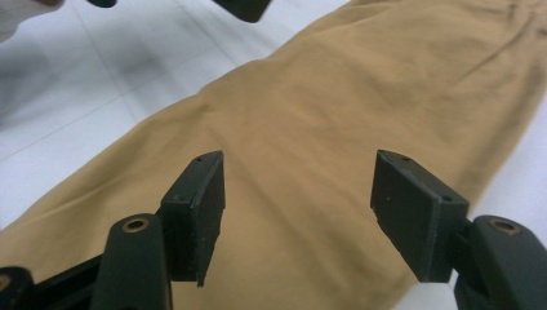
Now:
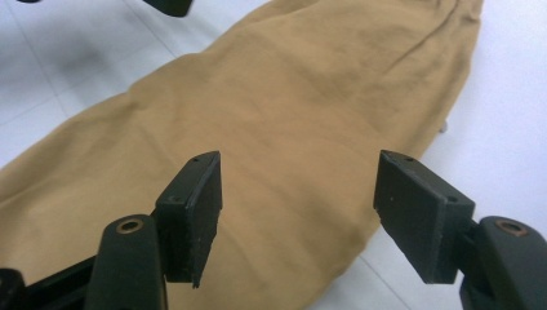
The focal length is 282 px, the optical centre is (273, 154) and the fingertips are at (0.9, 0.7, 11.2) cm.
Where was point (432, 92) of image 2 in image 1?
[505, 104]
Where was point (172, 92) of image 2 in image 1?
[240, 96]
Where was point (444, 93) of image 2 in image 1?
[519, 106]
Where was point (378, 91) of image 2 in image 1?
[446, 102]
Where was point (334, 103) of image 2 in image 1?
[401, 113]
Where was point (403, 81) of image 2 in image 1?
[473, 93]
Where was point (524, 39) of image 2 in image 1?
out of view
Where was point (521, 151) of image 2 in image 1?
out of view
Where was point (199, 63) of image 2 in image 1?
[266, 69]
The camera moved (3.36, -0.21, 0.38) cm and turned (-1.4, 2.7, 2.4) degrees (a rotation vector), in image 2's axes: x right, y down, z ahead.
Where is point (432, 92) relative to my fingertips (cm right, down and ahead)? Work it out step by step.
Match in image 1: (505, 104)
Lens distortion: small
With the camera's turn undone = (505, 104) rotated by (1.4, -2.7, -2.4) degrees = (482, 90)
Shift in x = 482 - 432 = 50 px
Pixels from centre = 482 - 273 = 209 px
Depth = (focal length * move right - pixels from centre * move ahead) / shift = (282 * 3.36 - 209 * 0.38) / 50 = (947.52 - 79.42) / 50 = 868.1 / 50 = 17.4 cm
Right of the camera ~ 10.0 cm
Down from the camera ~ -3.9 cm
From the fingertips = (right, down, depth) - fingertips = (10.0, -3.9, 17.4) - (0.9, 0.7, 11.2) = (9.1, -4.6, 6.2) cm
If I closed now, would that point be between the fingertips? no
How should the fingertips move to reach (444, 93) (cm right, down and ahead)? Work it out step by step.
Match in image 1: (519, 106)
Lens distortion: small
With the camera's turn undone = (519, 106) rotated by (1.4, -2.7, -2.4) degrees = (495, 91)
Shift in x = 495 - 444 = 51 px
Pixels from centre = 495 - 273 = 222 px
Depth = (focal length * move right - pixels from centre * move ahead) / shift = (282 * 3.36 - 222 * 0.38) / 51 = (947.52 - 84.36) / 51 = 863.16 / 51 = 16.9 cm
Right of the camera ~ 10.4 cm
Down from the camera ~ -3.7 cm
From the fingertips = (right, down, depth) - fingertips = (10.4, -3.7, 16.9) - (0.9, 0.7, 11.2) = (9.5, -4.4, 5.7) cm
If I closed now, would that point be between the fingertips? no
